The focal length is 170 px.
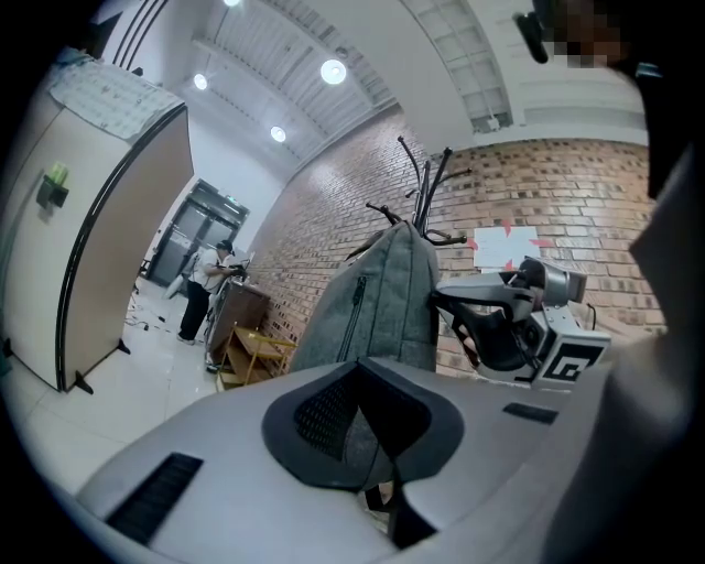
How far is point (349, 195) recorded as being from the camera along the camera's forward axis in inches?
65.60

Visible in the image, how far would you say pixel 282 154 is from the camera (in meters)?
4.180

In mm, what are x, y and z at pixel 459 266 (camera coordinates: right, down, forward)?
(483, -71, 686)

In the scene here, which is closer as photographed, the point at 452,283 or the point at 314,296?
the point at 452,283

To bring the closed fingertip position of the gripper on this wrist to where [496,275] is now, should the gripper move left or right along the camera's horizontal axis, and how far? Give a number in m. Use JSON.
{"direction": "right", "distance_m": 0.137}

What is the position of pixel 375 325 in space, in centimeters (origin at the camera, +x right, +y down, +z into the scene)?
(2.5, 5.3, 19.6)

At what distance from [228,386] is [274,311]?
0.862m

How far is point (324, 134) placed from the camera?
3.748 m

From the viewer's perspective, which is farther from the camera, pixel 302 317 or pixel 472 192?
pixel 302 317

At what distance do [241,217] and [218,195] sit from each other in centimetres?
93.8

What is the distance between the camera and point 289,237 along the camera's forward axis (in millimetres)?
2351

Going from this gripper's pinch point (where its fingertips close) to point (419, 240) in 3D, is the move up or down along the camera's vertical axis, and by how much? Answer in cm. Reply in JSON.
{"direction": "up", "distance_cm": 11.6}

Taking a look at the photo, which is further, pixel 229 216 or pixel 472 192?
pixel 229 216

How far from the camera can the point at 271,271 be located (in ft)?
7.369

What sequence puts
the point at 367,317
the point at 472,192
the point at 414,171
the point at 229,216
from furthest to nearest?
the point at 229,216, the point at 414,171, the point at 472,192, the point at 367,317

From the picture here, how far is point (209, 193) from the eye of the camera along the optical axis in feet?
11.032

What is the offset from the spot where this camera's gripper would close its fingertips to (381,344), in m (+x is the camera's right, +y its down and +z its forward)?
(0.023, 0.018, 0.069)

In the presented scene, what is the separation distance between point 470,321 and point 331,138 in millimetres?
5388

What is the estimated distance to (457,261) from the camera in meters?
0.701

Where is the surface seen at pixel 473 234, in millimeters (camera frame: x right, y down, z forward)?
(577, -231, 693)

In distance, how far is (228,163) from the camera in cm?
340.0

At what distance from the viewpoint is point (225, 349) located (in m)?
1.430

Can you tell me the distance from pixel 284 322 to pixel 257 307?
532mm

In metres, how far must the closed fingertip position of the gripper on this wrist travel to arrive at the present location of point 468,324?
0.119

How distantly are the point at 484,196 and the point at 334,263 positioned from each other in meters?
1.112

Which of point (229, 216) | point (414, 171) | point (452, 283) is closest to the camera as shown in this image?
point (452, 283)

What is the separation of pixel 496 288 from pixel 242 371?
5.069 ft
